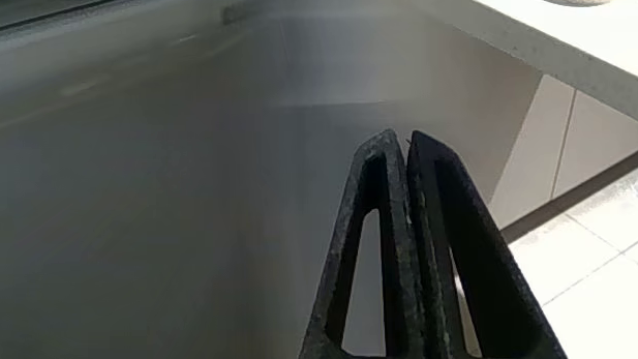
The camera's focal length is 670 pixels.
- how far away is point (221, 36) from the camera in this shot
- 0.686 m
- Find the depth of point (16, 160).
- 0.632 m
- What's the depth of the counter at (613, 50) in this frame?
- 0.555 m
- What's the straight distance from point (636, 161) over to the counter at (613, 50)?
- 1.241 m
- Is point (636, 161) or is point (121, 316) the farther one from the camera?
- point (636, 161)
